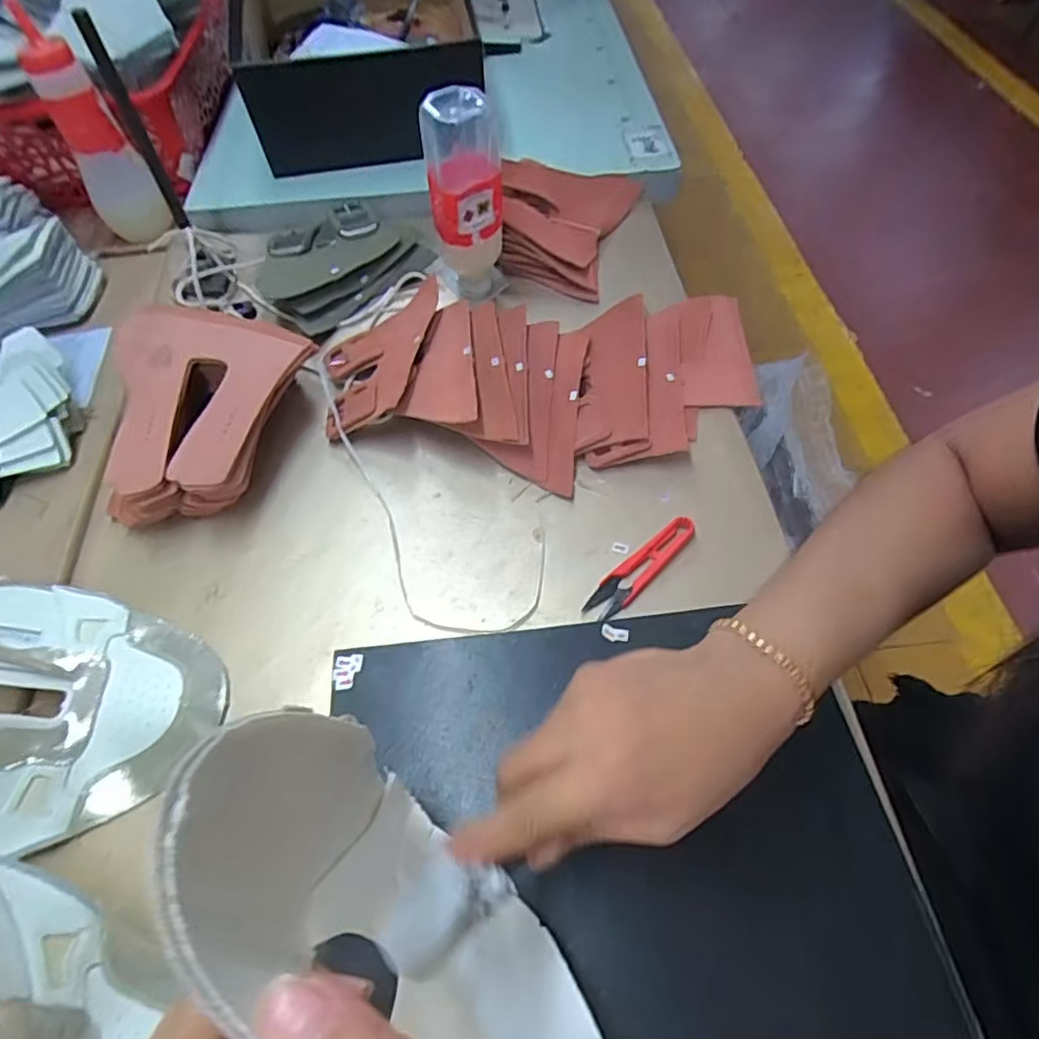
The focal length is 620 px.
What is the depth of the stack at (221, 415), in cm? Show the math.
Edge pixels: (206, 309), (206, 517)
Actual size ≈ 16.6 cm
Apparent size = 517 - 309 = 208 px
Distance from the camera = focal length × actual size / apparent size = 620 × 16.6 / 208 = 49.5 cm
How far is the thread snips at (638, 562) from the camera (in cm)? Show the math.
Edge pixels: (586, 613), (683, 516)
Actual size ≈ 9.7 cm
Apparent size = √((683 - 586)² + (613 - 516)²) = 137 px
Distance from the camera = focal length × actual size / apparent size = 620 × 9.7 / 137 = 43.9 cm
